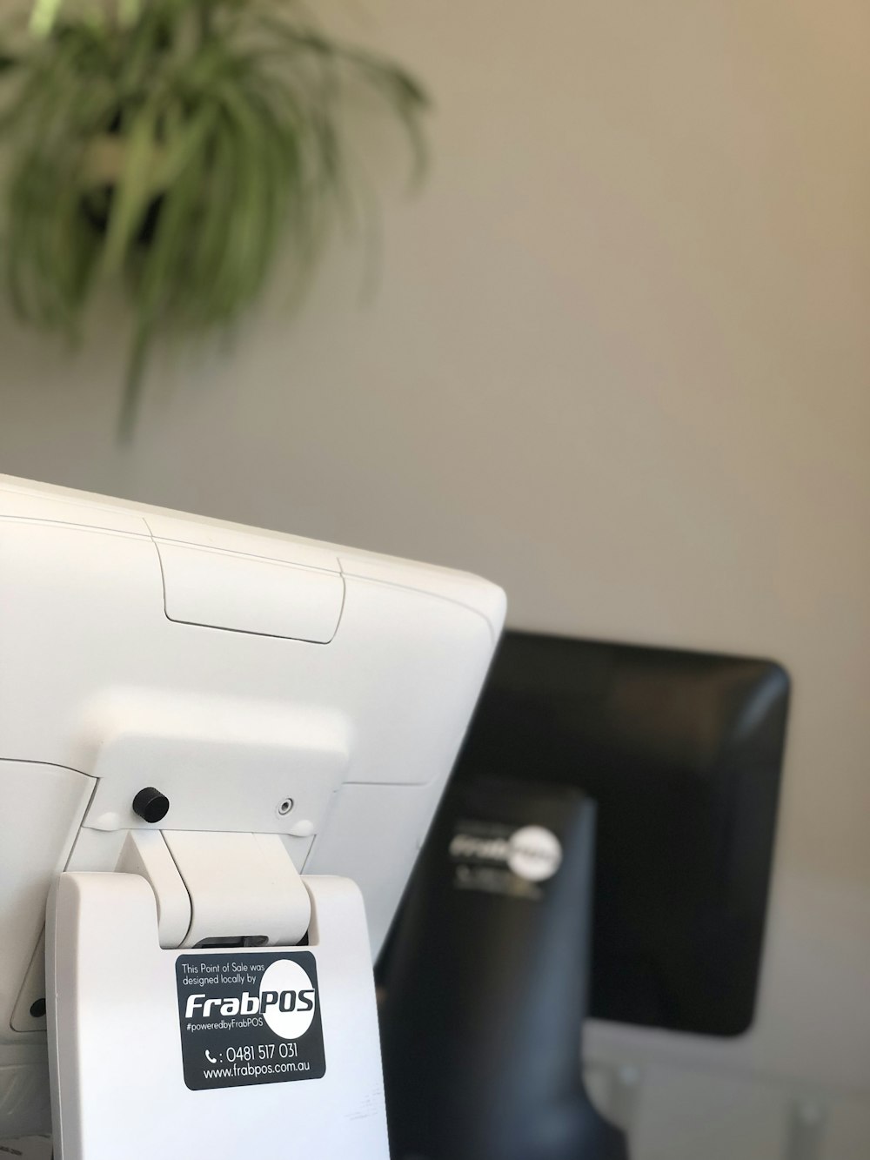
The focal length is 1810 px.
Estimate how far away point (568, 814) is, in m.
1.096
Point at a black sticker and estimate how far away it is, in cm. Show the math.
Location: (250, 1019)
Edges: (179, 1005), (323, 1031)
Size in the image = √((323 - 179)² + (1031 - 1005)²) = 146 px
Actual size ≈ 6.2 cm
Depth = focal length · actual size / size in the image = 1810 · 6.2 / 146 = 76.9 cm
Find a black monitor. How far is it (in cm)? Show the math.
Location: (654, 808)
Edges: (592, 641), (734, 1035)
Size in the image = √((734 - 592)² + (1035 - 641)²) = 419 px
Actual size ≈ 26.6 cm
Depth = focal length · actual size / size in the image = 1810 · 26.6 / 419 = 114.9 cm
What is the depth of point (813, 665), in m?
1.507
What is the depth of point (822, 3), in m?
1.558
